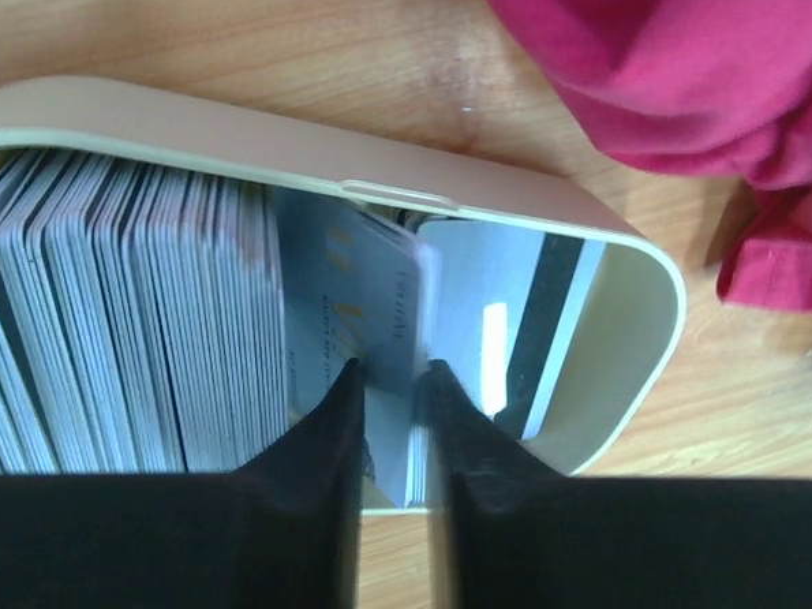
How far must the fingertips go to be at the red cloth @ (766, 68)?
about 0.097 metres

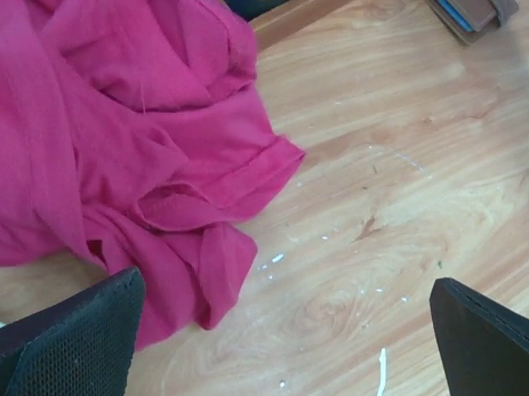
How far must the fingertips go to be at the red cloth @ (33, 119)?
about 0.144 metres

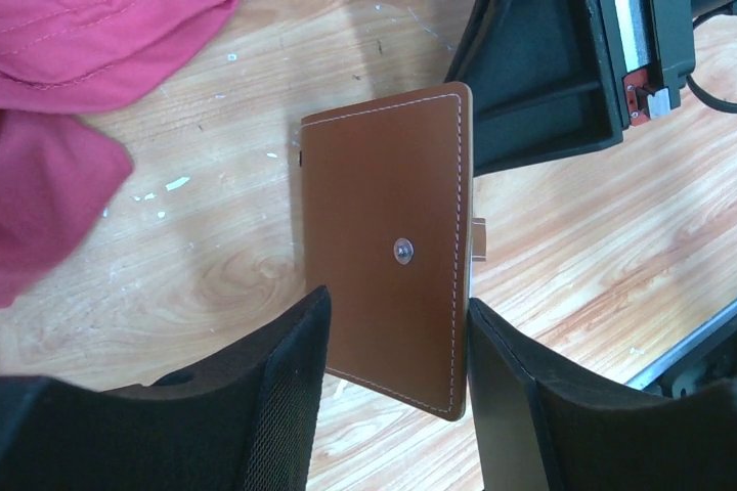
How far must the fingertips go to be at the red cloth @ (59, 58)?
about 0.139 metres

